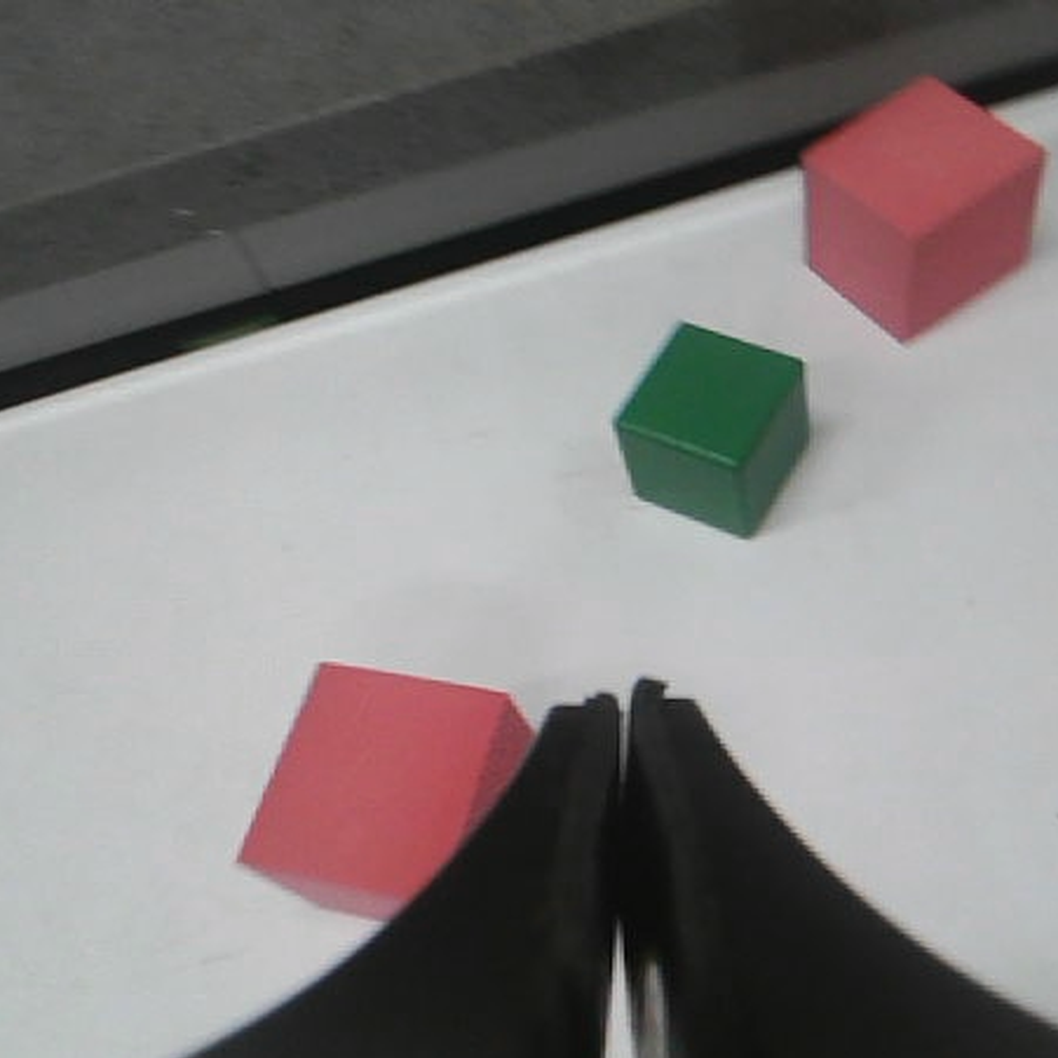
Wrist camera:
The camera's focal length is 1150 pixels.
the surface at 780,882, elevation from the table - 268 millimetres
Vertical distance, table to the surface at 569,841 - 265 millimetres
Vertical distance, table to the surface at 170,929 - 0 millimetres
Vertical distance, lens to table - 353 millimetres
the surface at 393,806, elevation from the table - 57 millimetres
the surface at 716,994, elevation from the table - 280 millimetres
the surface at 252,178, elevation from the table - 79 millimetres
